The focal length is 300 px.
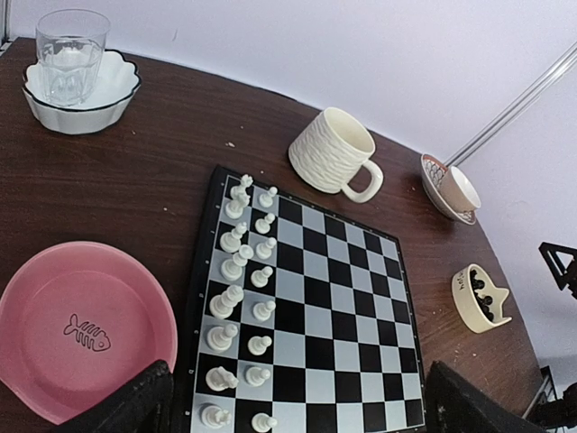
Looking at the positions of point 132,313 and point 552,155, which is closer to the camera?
point 132,313

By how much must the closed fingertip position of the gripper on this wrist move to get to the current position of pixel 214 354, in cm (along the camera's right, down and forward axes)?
(-6.5, 4.6, 12.0)

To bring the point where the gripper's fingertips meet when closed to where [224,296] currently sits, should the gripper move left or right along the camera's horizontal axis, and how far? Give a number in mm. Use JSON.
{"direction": "left", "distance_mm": 54}

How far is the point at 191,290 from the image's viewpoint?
234 mm

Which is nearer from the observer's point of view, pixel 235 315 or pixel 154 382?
pixel 154 382

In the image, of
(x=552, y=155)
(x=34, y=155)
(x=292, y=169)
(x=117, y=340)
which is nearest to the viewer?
(x=117, y=340)

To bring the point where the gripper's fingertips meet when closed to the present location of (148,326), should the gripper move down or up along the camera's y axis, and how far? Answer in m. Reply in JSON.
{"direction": "down", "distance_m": 0.023}

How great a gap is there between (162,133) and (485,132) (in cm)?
91.4

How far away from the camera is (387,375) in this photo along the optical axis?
287mm

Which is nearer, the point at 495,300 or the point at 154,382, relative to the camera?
the point at 154,382

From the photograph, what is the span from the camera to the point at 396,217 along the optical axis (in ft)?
1.657

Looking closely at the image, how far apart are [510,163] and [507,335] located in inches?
20.56

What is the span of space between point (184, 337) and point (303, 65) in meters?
0.507

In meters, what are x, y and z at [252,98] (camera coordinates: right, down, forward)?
(-0.073, -0.211, 0.473)

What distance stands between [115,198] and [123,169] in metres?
0.039

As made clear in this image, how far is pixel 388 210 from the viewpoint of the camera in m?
0.501

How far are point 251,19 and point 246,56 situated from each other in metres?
0.073

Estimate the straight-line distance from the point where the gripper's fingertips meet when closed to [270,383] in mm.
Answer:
152

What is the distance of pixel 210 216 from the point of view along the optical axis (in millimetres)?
283

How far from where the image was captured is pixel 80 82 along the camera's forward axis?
256mm

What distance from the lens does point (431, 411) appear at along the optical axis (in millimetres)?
83

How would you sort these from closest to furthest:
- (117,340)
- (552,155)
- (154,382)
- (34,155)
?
(154,382), (117,340), (34,155), (552,155)

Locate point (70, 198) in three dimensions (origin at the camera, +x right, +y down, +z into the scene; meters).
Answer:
(-0.206, -0.024, 0.224)

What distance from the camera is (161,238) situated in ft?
0.850

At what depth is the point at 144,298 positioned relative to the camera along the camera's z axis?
0.205m

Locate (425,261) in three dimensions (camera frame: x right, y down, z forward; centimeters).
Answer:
(21.8, 6.0, 48.4)

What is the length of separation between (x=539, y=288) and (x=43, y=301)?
3.264 feet
